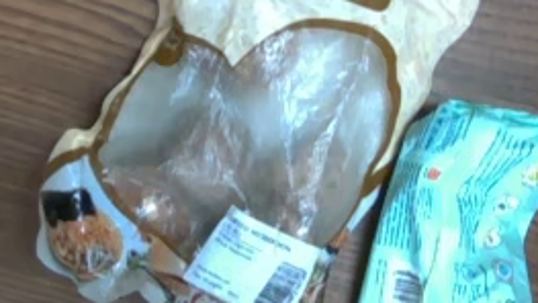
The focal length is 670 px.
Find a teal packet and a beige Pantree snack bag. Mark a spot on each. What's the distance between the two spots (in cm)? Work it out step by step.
Teal packet: at (483, 162), depth: about 28.7 cm
Beige Pantree snack bag: at (207, 193), depth: about 27.6 cm
Difference in the image plane: about 11.9 cm
Depth difference = 28.7 - 27.6 = 1.1 cm
Total distance = sqrt(difference in the image plane^2 + depth difference^2) = sqrt(11.9^2 + 1.1^2) = 12.0 cm
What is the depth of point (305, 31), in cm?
28.2
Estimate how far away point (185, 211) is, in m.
0.276
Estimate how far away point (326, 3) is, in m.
0.285
